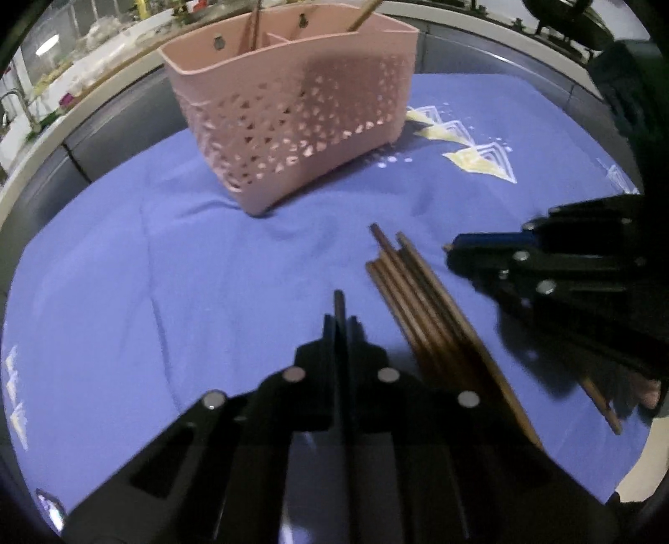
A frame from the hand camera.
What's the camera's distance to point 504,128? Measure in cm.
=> 23.1
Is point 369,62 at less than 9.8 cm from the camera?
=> No
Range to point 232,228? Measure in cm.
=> 16.1
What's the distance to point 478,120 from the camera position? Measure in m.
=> 0.236
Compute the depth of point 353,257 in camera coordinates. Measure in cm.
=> 14.9
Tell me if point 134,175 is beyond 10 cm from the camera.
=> Yes
